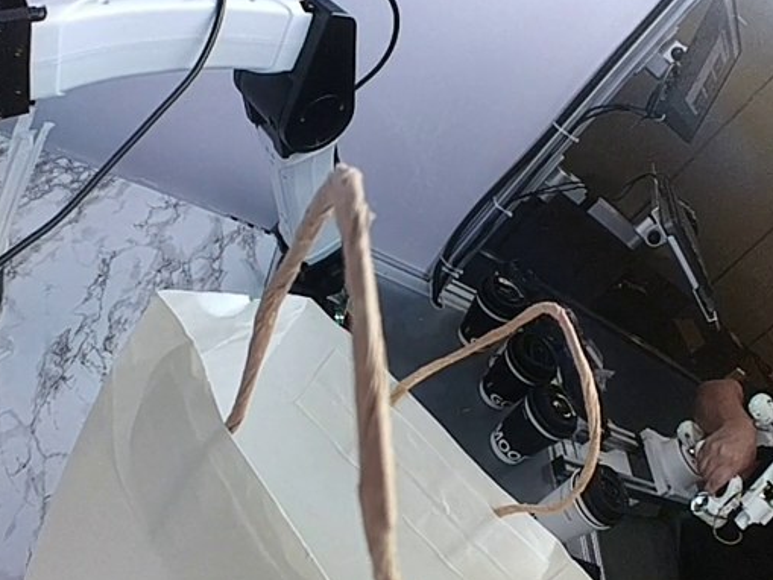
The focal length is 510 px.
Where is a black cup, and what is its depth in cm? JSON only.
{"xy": [542, 418], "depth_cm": 68.5}
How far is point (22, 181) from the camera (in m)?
0.352
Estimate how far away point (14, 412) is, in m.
0.401
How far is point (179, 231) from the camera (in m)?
0.663
